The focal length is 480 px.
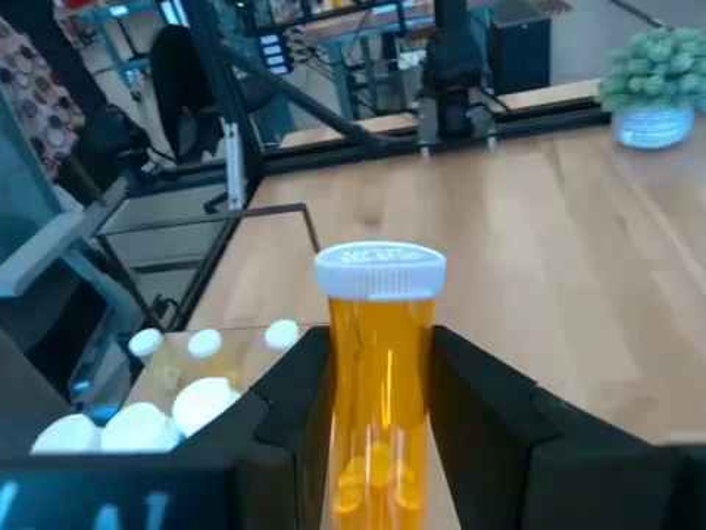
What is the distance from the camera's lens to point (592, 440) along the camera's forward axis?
0.189 feet

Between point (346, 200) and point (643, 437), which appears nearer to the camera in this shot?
point (643, 437)

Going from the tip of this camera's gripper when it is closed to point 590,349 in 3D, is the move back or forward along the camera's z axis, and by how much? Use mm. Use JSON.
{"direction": "forward", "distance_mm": 324}

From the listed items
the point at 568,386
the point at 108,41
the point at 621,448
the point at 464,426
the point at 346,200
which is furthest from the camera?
the point at 108,41

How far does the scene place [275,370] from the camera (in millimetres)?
78

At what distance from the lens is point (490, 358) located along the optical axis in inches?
3.34

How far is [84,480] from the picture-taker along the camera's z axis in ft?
0.111

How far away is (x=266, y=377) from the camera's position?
2.98 inches

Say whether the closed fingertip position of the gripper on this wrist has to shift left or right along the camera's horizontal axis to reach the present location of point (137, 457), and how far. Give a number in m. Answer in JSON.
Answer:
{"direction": "left", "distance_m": 0.023}

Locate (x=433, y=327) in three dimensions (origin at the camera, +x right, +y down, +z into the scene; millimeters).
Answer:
(17, 13, 101)

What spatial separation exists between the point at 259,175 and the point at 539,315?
1.853 ft

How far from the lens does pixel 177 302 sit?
0.610 meters

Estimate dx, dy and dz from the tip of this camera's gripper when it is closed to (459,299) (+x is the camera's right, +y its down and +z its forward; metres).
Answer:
(0.108, 0.020, 0.409)

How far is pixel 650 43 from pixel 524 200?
9.67 inches

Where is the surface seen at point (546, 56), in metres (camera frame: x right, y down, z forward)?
(0.949, -1.022, 2.327)

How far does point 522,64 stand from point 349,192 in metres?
2.011

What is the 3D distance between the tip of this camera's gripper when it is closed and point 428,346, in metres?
0.014

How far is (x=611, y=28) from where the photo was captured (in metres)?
3.339

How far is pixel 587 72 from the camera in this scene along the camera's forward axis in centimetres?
287.7

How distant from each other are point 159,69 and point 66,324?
142.4cm

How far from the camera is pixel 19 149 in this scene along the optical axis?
1071 mm

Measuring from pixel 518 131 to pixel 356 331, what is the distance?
29.91 inches

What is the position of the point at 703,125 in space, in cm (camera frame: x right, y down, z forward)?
(50.0, -19.8, 68.0)

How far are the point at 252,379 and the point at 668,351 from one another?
1.205ft

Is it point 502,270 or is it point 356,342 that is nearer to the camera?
point 356,342

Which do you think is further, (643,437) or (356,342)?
(643,437)

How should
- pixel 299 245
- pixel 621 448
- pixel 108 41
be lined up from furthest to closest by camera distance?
pixel 108 41, pixel 299 245, pixel 621 448
